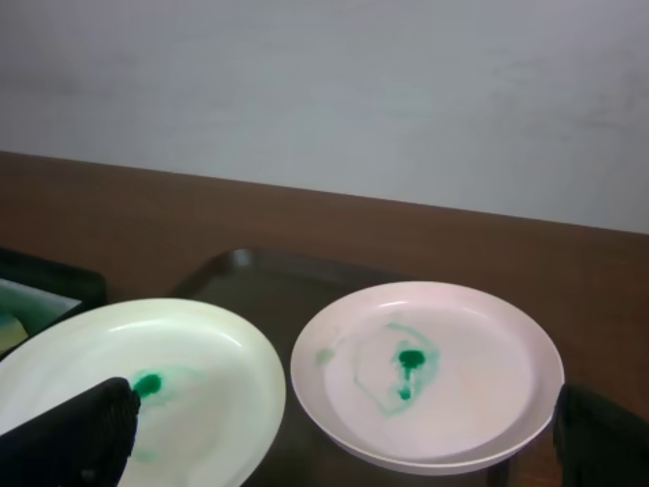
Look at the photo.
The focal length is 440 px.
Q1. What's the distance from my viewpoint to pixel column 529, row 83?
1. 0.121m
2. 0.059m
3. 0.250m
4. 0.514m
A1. 4. 0.514m

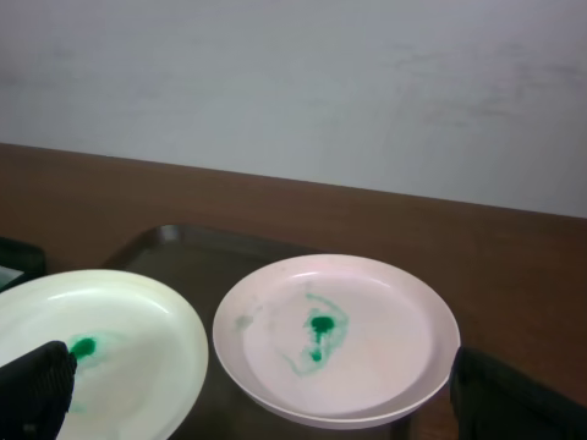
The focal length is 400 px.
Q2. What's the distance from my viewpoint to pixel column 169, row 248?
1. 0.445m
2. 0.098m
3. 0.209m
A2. 1. 0.445m

